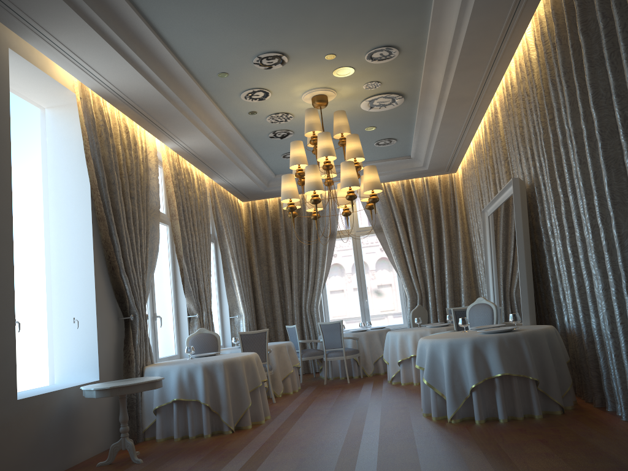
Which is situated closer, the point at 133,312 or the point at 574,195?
the point at 574,195

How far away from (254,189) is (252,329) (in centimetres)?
299

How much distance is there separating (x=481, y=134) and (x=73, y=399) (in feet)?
25.2

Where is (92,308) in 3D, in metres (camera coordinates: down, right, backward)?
(0.83, -2.52, -6.20)

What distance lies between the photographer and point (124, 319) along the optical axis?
6.72 metres

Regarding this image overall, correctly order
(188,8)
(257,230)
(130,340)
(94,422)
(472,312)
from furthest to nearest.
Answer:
(257,230)
(472,312)
(130,340)
(94,422)
(188,8)

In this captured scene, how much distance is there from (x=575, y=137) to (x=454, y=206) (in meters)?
7.14

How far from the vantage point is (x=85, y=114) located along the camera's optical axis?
647 centimetres

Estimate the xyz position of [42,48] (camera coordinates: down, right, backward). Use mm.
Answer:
(-1822, -2654, -5307)

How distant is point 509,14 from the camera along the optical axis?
561 centimetres

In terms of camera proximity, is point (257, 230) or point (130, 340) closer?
point (130, 340)

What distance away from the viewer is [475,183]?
10.6 m

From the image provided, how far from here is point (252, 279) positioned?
40.9 ft

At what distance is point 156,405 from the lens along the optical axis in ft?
20.3

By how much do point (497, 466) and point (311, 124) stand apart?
4.88m

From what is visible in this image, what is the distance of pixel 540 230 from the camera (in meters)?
6.64

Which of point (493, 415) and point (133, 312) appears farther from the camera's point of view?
point (133, 312)

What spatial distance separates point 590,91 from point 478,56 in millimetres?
2113

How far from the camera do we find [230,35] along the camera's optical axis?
593 centimetres

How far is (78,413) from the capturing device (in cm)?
560

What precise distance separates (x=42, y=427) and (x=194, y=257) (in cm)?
436

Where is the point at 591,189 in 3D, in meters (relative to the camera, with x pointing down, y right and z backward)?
(-0.43, 2.60, -5.09)

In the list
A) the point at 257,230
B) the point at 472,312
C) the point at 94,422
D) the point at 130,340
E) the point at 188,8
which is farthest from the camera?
the point at 257,230
